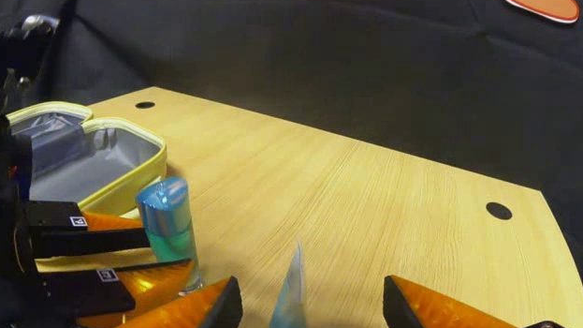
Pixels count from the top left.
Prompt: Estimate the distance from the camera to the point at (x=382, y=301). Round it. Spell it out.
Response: Eleven inches

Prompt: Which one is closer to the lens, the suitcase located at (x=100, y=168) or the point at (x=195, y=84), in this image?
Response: The suitcase located at (x=100, y=168)

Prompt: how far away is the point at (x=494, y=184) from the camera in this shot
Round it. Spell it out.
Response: Nineteen inches

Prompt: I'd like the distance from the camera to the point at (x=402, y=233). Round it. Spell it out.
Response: Fifteen inches

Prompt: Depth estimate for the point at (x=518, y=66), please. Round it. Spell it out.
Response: Fourteen inches

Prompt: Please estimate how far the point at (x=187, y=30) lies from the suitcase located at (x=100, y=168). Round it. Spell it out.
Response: Seventeen inches

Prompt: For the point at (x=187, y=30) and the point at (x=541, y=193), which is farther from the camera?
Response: The point at (x=187, y=30)

